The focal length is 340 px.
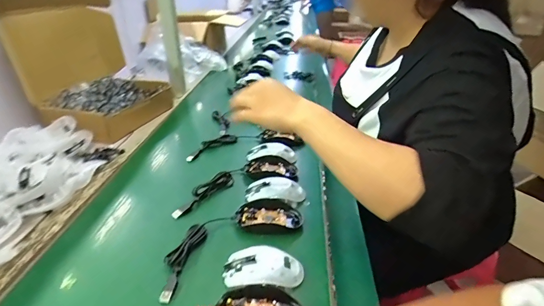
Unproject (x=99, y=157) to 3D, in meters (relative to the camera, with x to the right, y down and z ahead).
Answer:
(-0.360, 0.008, 0.709)

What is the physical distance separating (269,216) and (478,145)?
0.310 meters

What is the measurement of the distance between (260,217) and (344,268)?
149 millimetres

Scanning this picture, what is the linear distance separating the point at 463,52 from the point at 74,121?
30.97 inches

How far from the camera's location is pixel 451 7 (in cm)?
56.3

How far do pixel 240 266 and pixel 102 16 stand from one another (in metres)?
0.788

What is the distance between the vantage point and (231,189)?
24.21 inches

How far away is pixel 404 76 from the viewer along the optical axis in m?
0.623

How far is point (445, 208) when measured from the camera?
0.524m

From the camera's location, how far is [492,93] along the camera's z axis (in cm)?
51.1

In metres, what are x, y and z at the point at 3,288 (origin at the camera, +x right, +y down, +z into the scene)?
(-0.343, 0.173, 0.434)

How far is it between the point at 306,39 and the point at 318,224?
2.982ft

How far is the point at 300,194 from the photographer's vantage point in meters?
0.586

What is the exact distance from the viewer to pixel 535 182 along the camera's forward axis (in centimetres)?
118.0

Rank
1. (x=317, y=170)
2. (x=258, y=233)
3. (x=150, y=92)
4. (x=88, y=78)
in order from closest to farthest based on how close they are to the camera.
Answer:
1. (x=258, y=233)
2. (x=317, y=170)
3. (x=88, y=78)
4. (x=150, y=92)

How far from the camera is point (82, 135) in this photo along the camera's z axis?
2.379ft

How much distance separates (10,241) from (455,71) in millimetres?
708

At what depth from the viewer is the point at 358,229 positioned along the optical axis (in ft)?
1.713

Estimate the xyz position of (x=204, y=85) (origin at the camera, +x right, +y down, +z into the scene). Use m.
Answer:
(-0.260, -0.258, 1.302)

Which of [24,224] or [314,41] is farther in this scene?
[314,41]

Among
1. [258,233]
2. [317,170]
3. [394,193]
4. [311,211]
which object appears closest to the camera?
[394,193]

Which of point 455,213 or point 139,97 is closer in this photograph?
point 455,213

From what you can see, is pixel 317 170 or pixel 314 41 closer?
pixel 317 170
